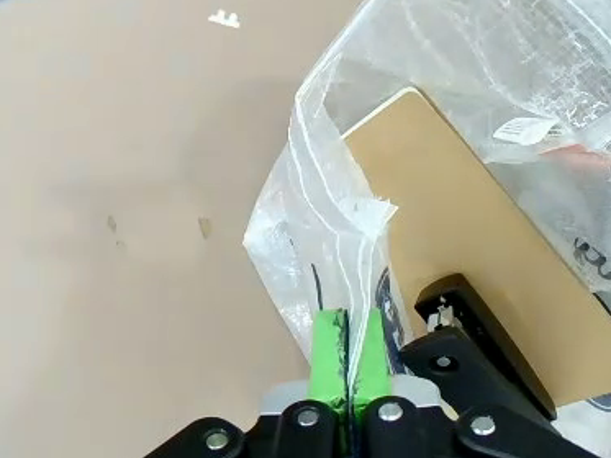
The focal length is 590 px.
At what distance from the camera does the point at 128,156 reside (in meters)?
0.37

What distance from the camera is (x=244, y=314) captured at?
0.37 meters

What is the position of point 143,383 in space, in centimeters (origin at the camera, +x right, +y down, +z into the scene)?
(-10.6, 10.0, 36.7)

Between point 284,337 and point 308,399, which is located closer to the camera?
point 308,399

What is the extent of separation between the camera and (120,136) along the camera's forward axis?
0.37m

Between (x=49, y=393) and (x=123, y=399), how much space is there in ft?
0.17

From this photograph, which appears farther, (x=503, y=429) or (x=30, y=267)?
(x=30, y=267)

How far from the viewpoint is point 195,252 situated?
37.1 cm

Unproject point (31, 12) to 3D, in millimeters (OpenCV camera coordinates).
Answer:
(-192, -144, 361)

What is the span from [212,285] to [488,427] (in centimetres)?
28.6

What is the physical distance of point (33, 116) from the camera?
36.2 cm

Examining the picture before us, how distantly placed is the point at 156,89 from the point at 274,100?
0.254 feet

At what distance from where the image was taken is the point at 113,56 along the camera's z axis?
0.37m

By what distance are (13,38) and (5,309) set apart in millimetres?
181

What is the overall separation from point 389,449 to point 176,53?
0.33 meters

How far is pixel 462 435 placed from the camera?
0.10 m

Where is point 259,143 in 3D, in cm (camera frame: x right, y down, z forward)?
(-3.0, -5.4, 37.5)

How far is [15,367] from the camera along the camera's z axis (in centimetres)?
35.9

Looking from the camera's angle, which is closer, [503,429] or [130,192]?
[503,429]

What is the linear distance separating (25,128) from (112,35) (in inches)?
3.32

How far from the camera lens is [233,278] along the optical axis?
37.3cm
